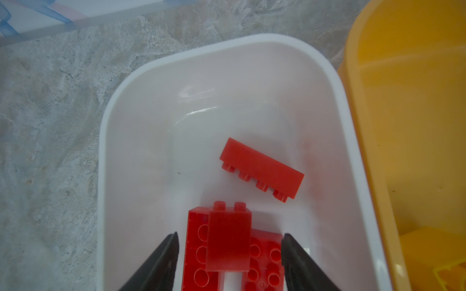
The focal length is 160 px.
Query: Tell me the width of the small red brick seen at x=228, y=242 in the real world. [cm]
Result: About 3.1 cm, judging by the image.
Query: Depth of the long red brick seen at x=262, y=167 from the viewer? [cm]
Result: Maybe 12.7 cm.
